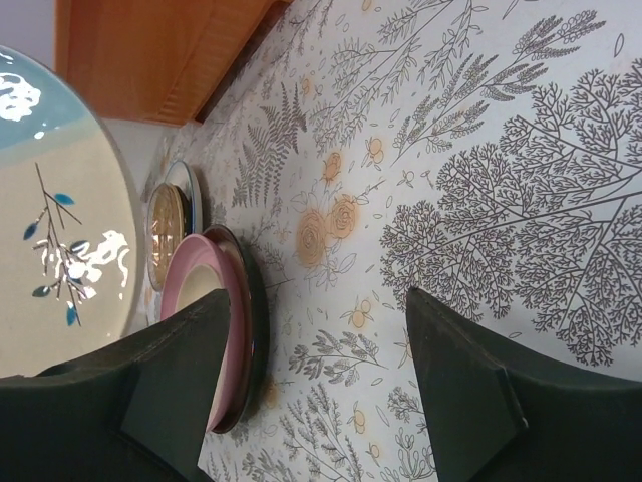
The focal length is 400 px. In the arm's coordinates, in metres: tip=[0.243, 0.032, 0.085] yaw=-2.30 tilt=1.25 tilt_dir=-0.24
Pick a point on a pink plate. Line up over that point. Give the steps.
Pink plate: at (197, 251)
Spot straight below the gripper: (446, 295)
Offset right in the picture ≈ -0.296 m
Offset up in the picture ≈ 0.046 m
Picture right, in the arm's axes = (cos(yaw), sin(yaw)) = (cos(-2.30), sin(-2.30)) = (-0.666, -0.746)
Picture up, in the arm's axes = (-sin(yaw), cos(yaw)) = (0.746, -0.666)
Move = offset right * picture right + offset up * picture up = -0.296 * (-0.666, -0.746) + 0.046 * (0.746, -0.666) = (0.231, 0.190) m
New position = tip + move = (0.243, 0.032) + (0.231, 0.190) = (0.474, 0.222) m
Length of the move = sqrt(0.231^2 + 0.190^2) = 0.299 m
Lined up before the move (within 0.02 m)? 0.299 >= 0.02, so no
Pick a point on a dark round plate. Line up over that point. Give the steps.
Dark round plate: at (246, 402)
Spot straight below the gripper: (446, 295)
Offset right in the picture ≈ -0.188 m
Offset up in the picture ≈ -0.087 m
Picture right, in the arm's axes = (cos(yaw), sin(yaw)) = (cos(-2.30), sin(-2.30)) = (-0.666, -0.746)
Picture up, in the arm's axes = (-sin(yaw), cos(yaw)) = (0.746, -0.666)
Move = offset right * picture right + offset up * picture up = -0.188 * (-0.666, -0.746) + (-0.087) * (0.746, -0.666) = (0.060, 0.198) m
New position = tip + move = (0.243, 0.032) + (0.060, 0.198) = (0.303, 0.230) m
Length of the move = sqrt(0.060^2 + 0.198^2) = 0.207 m
Lined up before the move (within 0.02 m)? 0.207 >= 0.02, so no
